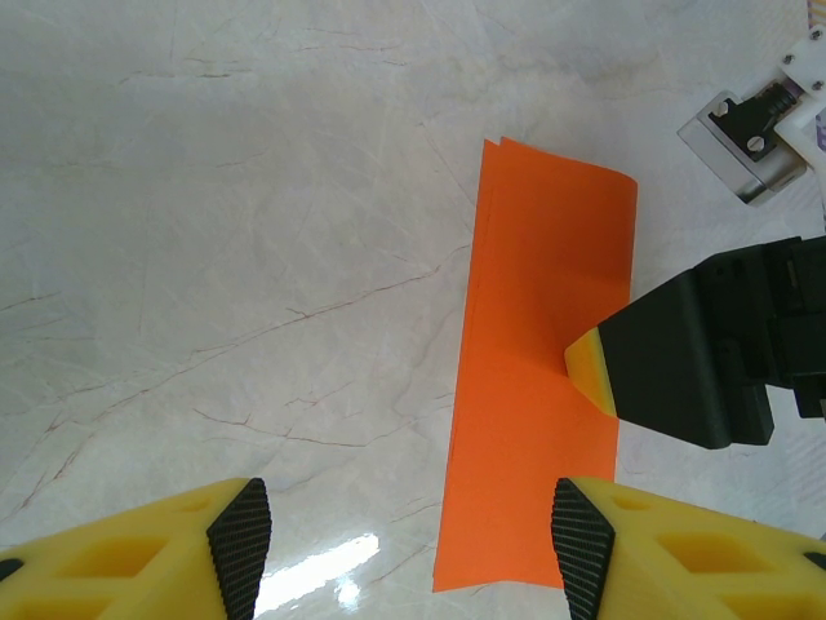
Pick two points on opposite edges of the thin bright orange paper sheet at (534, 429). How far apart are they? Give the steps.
Actual size ≈ 20.3 cm
Edge pixels: (517, 580), (566, 160)
Size in the image = sqrt((566 - 517)^2 + (580 - 160)^2) = 423 px
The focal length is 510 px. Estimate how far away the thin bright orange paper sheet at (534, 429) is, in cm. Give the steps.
Depth = focal length * actual size / size in the image = 510 * 20.3 / 423 = 24.5 cm
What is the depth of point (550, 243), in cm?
24.7
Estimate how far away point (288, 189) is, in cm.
16.8
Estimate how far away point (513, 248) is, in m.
0.23
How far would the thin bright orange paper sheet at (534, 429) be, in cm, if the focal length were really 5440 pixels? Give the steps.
Depth = focal length * actual size / size in the image = 5440 * 20.3 / 423 = 261.1 cm
